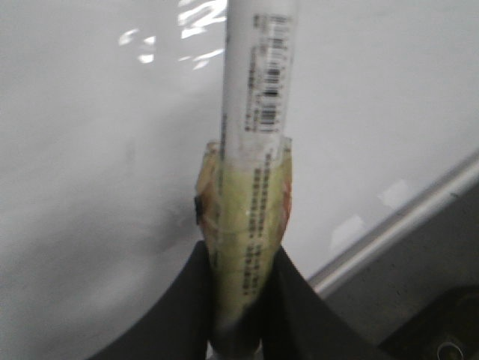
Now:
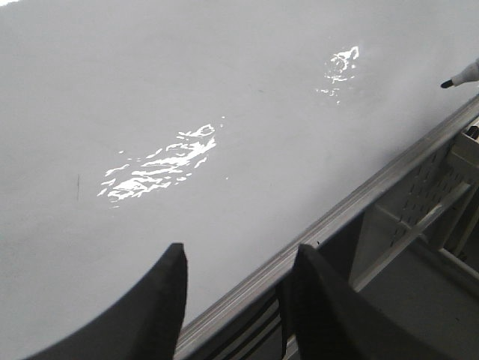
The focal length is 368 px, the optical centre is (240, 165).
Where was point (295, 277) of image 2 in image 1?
on the gripper
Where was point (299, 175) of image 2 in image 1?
[438, 108]
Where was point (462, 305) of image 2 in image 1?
out of view
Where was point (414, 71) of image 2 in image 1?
out of view
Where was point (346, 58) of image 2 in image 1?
out of view
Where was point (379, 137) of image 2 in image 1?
out of view
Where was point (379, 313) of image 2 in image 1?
on the gripper
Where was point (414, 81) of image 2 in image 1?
out of view
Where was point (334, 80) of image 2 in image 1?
out of view
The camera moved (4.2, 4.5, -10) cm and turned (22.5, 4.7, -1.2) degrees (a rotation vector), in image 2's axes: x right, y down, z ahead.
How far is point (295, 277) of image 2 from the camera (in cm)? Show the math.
In image 1: it moves with the camera, so can't triangulate
Depth ≈ 10.9 cm
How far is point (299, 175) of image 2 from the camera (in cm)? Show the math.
In image 1: (438, 108)
Lens distortion: small
Corrected for the turn = (438, 108) rotated by (-22.5, -4.7, 1.2) degrees = (403, 258)
Parallax in x = 403 - 299 = 104 px
Pixels from centre = 403 - 240 = 163 px
Depth = (focal length × move right - pixels from centre × move ahead) / parallax = (368 × 4.2 - 163 × (-10)) / 104 = (1545.6 - (-1630)) / 104 = 3175.6 / 104 = 30.5 cm
